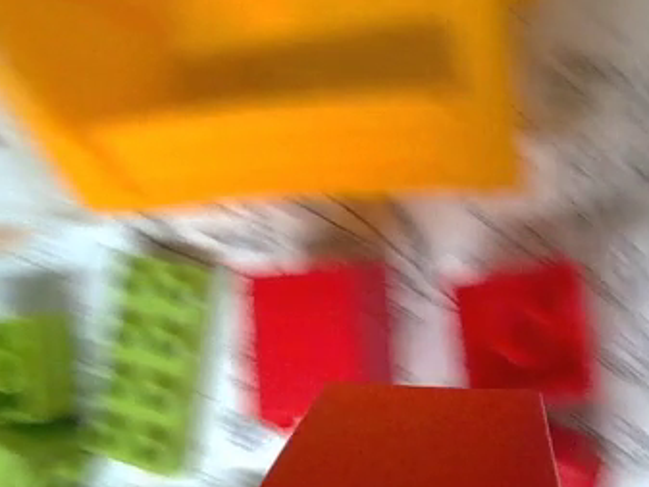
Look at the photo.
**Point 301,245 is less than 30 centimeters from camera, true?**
yes

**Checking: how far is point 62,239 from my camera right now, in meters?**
0.258 meters

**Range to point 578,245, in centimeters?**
18.9 centimeters

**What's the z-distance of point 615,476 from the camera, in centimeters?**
18.3 centimeters

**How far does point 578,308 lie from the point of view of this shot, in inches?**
6.6 inches

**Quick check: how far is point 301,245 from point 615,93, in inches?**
3.8 inches

